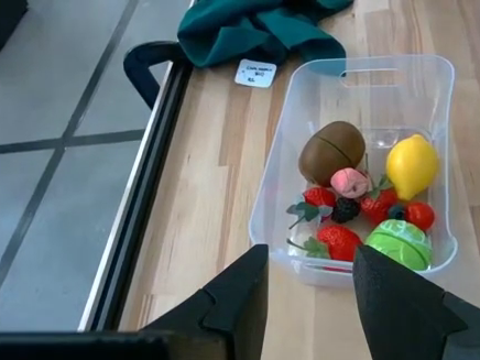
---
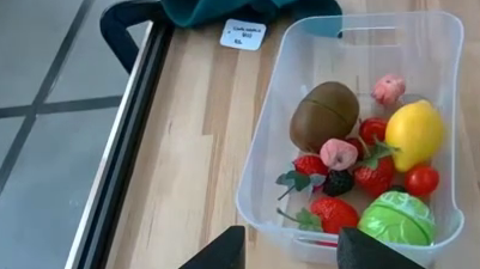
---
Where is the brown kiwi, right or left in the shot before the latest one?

right

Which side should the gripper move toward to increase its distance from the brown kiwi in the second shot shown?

left

